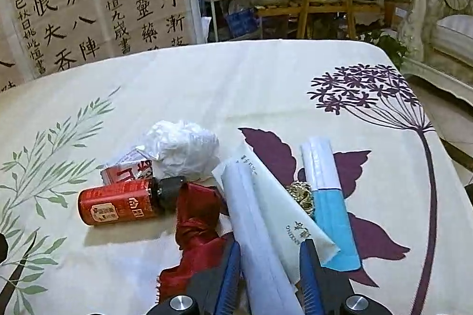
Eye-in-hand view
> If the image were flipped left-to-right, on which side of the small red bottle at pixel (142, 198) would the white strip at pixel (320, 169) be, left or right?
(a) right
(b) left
b
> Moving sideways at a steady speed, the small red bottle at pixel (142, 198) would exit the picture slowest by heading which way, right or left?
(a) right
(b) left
a
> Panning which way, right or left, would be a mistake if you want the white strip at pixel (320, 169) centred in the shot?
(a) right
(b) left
b
